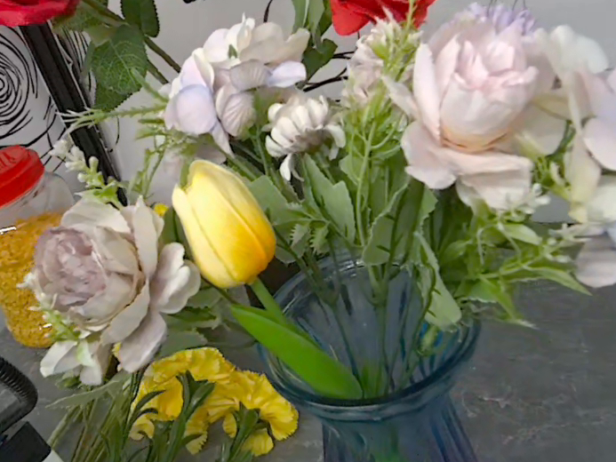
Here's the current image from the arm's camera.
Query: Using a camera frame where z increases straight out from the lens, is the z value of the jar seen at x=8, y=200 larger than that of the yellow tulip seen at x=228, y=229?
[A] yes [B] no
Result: A
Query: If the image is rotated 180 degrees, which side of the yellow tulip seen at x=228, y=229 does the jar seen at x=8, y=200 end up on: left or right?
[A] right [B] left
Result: A
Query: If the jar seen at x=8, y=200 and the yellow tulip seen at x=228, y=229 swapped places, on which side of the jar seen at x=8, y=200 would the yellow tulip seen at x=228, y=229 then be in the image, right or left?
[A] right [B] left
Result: B
